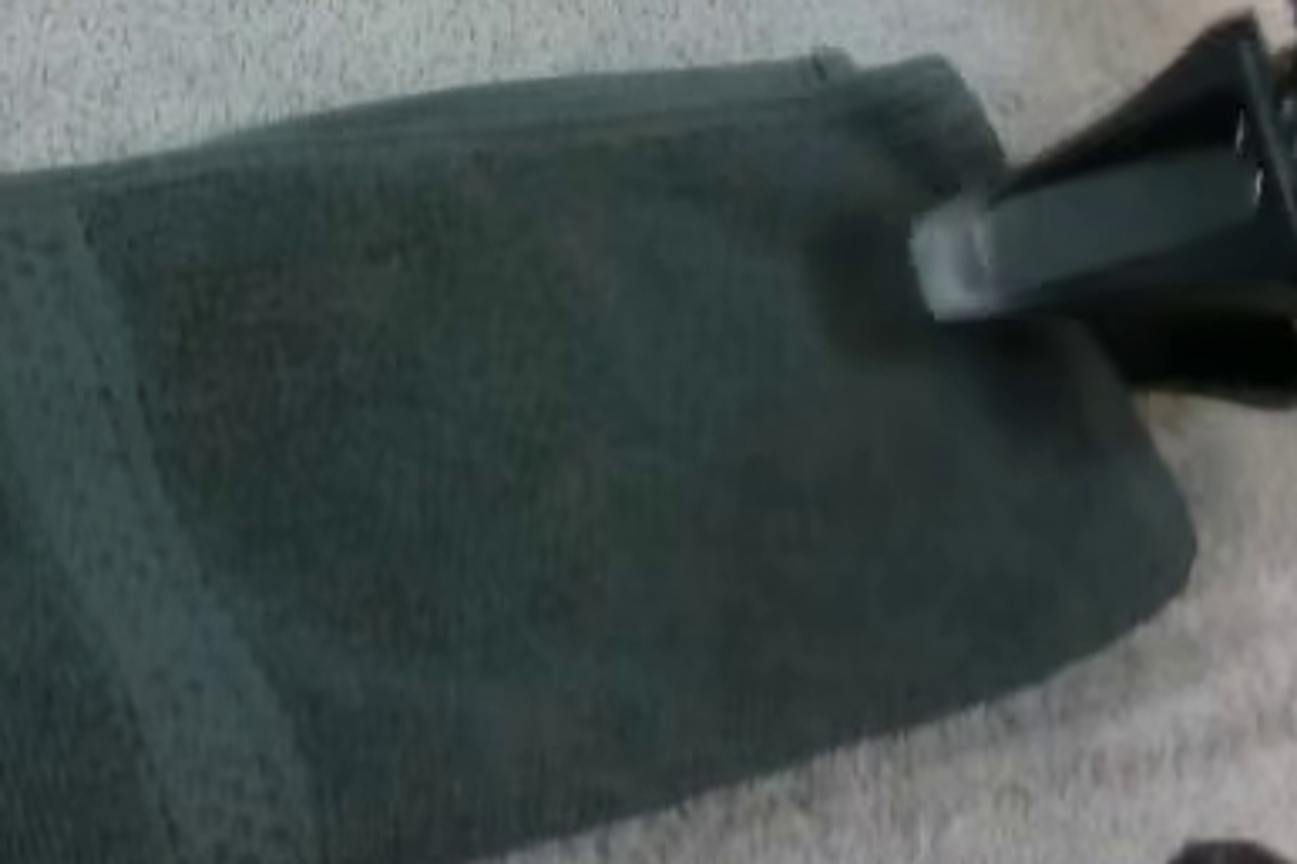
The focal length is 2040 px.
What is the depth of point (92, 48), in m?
0.375
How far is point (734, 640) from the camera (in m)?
0.382
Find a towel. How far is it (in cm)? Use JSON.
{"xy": [310, 512], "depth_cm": 35.4}
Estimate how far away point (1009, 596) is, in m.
0.414
